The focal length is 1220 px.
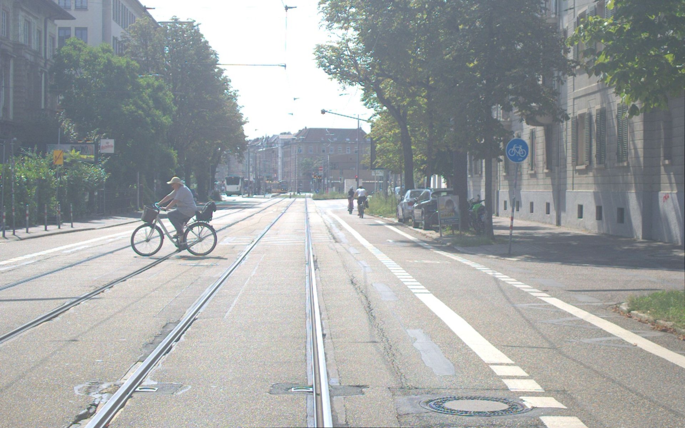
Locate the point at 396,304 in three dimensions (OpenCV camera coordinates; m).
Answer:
(0.74, 1.23, 16.01)

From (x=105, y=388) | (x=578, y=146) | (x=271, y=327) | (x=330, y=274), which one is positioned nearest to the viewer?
(x=105, y=388)

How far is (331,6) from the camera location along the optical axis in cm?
4149

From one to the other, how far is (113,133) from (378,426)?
215ft

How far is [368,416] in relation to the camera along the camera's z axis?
824 centimetres

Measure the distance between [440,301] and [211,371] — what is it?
21.9 ft

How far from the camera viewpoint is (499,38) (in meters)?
34.0

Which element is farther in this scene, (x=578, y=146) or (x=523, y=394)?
(x=578, y=146)

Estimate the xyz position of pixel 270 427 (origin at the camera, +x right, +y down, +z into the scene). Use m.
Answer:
(-0.45, 1.39, 7.83)

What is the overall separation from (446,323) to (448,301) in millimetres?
2666

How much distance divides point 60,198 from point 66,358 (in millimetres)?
41939

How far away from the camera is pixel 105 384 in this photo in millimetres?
9329

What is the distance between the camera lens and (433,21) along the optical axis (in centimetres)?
4001

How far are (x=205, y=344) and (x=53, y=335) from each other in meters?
1.72

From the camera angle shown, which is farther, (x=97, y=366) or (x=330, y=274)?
(x=330, y=274)

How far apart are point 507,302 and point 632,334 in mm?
3382

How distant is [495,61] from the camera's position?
32826mm

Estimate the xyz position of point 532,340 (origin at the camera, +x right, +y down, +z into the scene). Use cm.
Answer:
(196, 132, 1241)

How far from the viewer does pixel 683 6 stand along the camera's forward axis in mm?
14743

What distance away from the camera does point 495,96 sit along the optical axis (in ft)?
107

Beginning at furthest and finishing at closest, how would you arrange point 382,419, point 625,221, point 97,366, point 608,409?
point 625,221, point 97,366, point 608,409, point 382,419

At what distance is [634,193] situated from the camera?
114 ft

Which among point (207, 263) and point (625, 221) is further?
point (625, 221)
